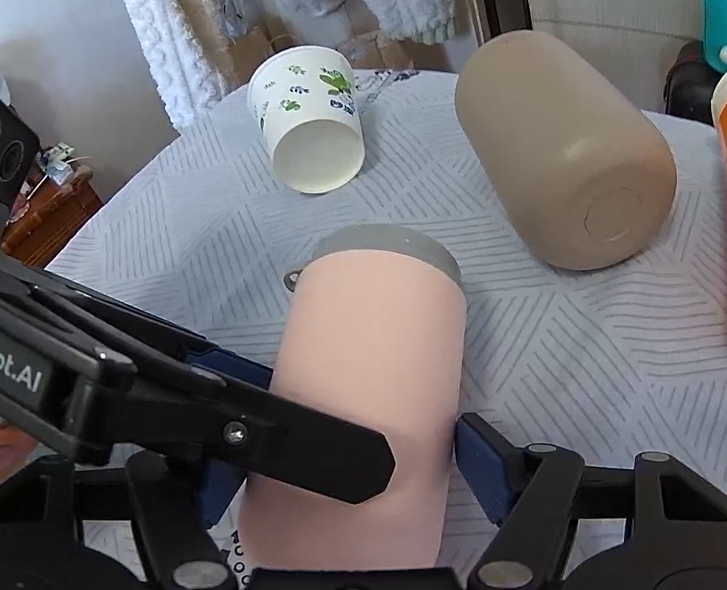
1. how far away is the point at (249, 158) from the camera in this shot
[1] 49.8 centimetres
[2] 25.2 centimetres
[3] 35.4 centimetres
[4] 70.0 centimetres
[3] 35.4 centimetres
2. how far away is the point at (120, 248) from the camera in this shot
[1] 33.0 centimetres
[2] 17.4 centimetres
[1] 33.0 centimetres
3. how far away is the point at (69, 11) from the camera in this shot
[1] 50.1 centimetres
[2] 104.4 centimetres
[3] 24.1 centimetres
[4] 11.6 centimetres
[2] 104.4 centimetres
